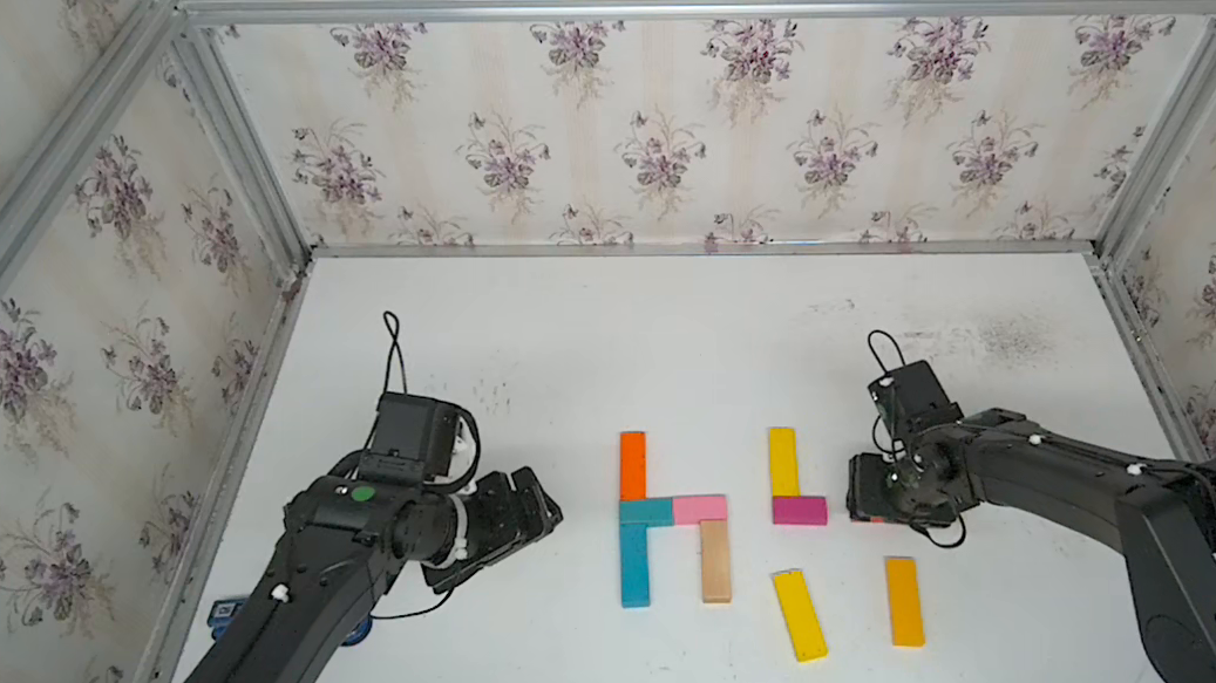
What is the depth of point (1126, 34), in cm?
102.9
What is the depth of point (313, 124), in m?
1.105
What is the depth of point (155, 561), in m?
0.946
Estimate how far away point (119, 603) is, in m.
0.874
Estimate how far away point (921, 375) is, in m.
0.796
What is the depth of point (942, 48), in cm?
104.9
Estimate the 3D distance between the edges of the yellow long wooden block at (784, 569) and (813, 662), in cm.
9.6
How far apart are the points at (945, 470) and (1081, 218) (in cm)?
70.2
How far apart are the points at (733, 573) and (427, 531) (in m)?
0.396
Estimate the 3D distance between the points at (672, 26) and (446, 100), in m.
0.304
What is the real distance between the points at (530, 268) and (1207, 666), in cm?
97.0
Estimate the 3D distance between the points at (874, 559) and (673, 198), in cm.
56.3
